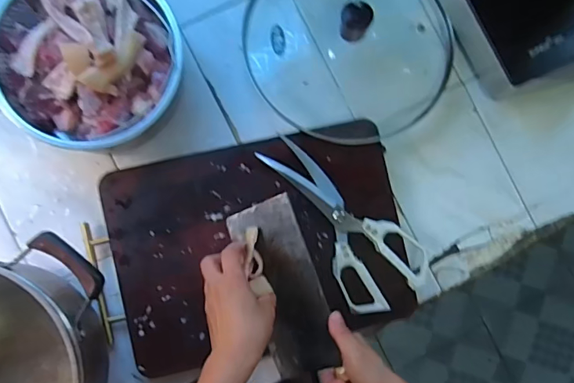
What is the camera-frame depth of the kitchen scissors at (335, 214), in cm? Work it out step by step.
Opposite edges: (281, 136), (389, 311)
True size across the view ≈ 24.7 cm
Size in the image = √((389 - 281)² + (311 - 136)²) = 206 px
Focal length ≈ 460 px
Distance = focal length · true size / size in the image = 460 · 24.7 / 206 = 55.2 cm
